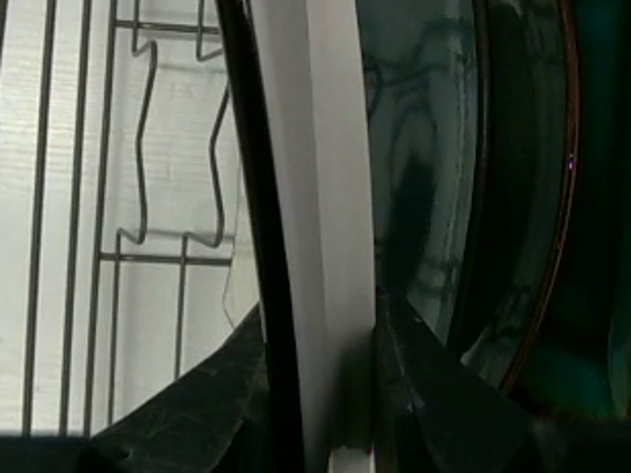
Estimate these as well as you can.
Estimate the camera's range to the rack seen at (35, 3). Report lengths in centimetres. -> ~38.4 centimetres
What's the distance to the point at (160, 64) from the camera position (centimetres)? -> ~39.3 centimetres
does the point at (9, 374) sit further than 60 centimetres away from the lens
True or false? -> false
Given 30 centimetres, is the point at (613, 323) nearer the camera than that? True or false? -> true
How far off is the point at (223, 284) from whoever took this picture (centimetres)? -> ~40.3 centimetres
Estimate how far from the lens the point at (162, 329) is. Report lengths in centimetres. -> ~40.2 centimetres
